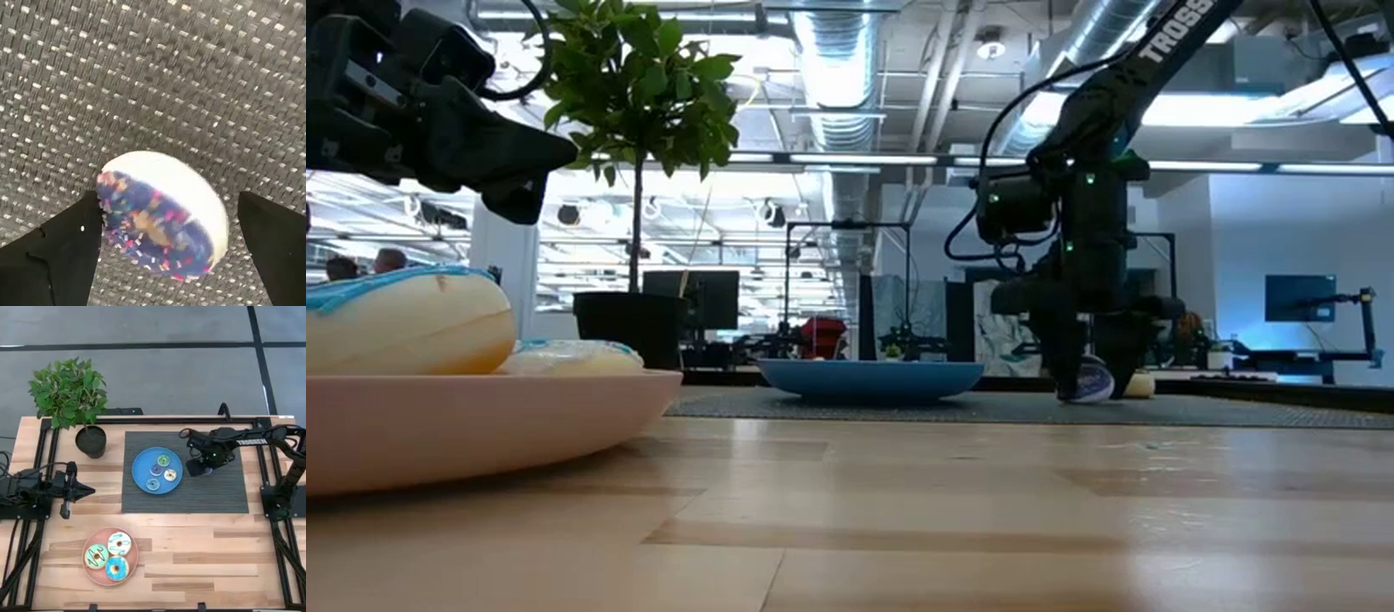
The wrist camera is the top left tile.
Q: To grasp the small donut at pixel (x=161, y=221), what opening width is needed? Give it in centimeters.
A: Approximately 5.0cm.
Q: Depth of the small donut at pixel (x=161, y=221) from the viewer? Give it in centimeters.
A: About 8.9cm from the camera.
